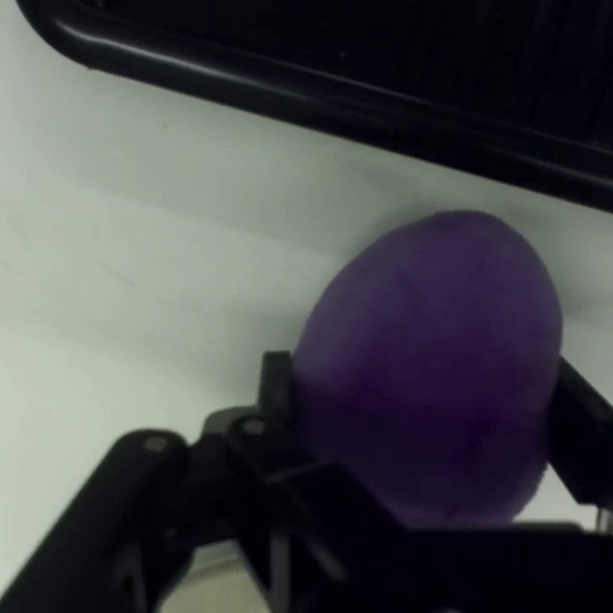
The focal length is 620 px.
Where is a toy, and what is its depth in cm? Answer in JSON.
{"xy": [443, 323], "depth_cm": 14.3}
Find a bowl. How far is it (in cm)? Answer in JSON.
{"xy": [217, 587], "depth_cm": 16.4}
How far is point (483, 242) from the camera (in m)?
0.152
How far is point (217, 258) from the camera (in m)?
0.196
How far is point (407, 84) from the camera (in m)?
0.189
